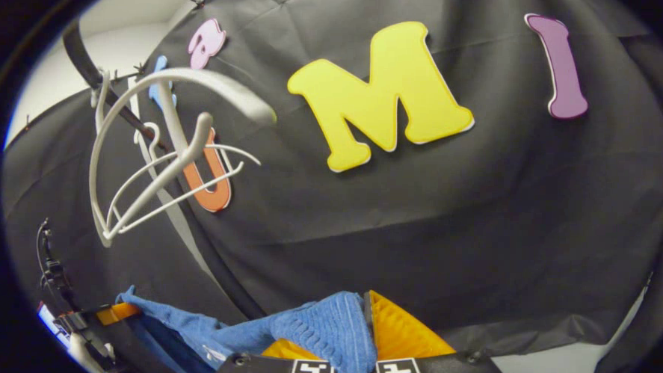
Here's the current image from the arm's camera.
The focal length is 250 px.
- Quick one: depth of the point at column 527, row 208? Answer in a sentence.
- The point at column 527, row 208 sits 0.40 m from the camera.
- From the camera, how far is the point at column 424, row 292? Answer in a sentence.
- The range from the camera to the point at column 424, row 292 is 0.60 m.
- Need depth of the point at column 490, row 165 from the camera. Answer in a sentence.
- Looking through the camera, the point at column 490, row 165 is about 0.40 m away.
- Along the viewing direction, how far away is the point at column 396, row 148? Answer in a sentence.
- In this image, the depth of the point at column 396, row 148 is roughly 0.48 m.
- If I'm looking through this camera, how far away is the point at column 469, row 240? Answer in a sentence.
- From the lens, the point at column 469, row 240 is about 0.48 m away.
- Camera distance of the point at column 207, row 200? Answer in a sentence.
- The point at column 207, row 200 is at a depth of 0.83 m.
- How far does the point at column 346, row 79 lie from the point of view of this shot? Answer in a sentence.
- The point at column 346, row 79 has a depth from the camera of 0.47 m.
